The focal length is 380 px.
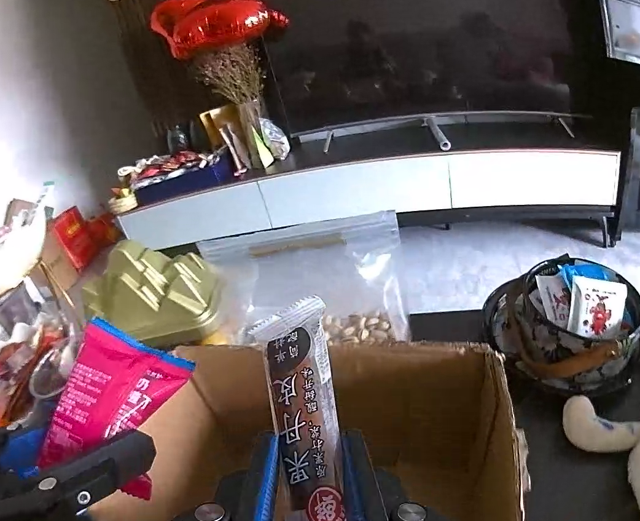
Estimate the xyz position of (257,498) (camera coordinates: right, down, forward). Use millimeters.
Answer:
(-14, 54, 73)

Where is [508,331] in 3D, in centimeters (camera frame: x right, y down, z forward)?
(21.6, 7.2, 38.8)

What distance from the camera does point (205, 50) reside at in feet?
3.82

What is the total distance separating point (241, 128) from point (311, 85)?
0.32 m

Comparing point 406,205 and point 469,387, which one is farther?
point 406,205

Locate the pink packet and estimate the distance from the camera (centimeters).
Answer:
[107,395], 12.9 centimeters

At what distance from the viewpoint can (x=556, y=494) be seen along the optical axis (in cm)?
23.0

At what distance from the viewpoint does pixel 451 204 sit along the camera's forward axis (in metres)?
1.23

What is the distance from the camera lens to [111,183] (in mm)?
2714

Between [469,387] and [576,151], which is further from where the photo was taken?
[576,151]

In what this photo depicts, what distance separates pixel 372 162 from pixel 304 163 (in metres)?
0.24

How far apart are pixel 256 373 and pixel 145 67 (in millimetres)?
1697

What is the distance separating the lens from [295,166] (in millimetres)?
1290

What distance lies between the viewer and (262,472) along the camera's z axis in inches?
3.28

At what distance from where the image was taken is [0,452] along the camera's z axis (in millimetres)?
104

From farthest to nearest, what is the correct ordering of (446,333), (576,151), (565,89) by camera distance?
1. (565,89)
2. (576,151)
3. (446,333)

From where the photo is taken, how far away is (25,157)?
188.3 cm

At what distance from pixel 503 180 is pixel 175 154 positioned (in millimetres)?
1260
